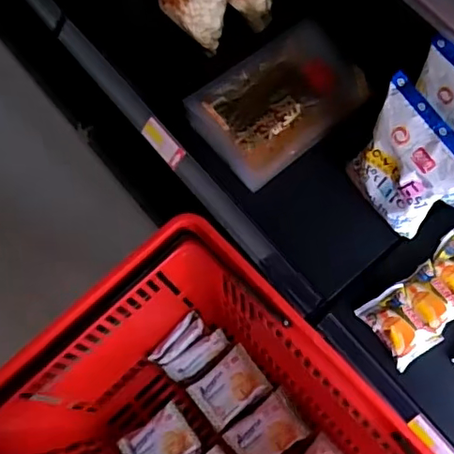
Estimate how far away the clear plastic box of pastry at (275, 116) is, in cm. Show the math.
Edge pixels: (214, 151), (338, 50)
Real size ~ 26.0 cm
Apparent size = sqrt((338 - 214)**2 + (151 - 50)**2) = 160 px
Focal length ~ 570 px
Distance = focal length * real size / apparent size = 570 * 26.0 / 160 = 92.6 cm
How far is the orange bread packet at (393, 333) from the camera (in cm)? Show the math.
Edge pixels: (377, 297), (421, 355)
Real size ~ 11.0 cm
Apparent size = sqrt((421 - 377)**2 + (355 - 297)**2) = 73 px
Distance = focal length * real size / apparent size = 570 * 11.0 / 73 = 85.9 cm
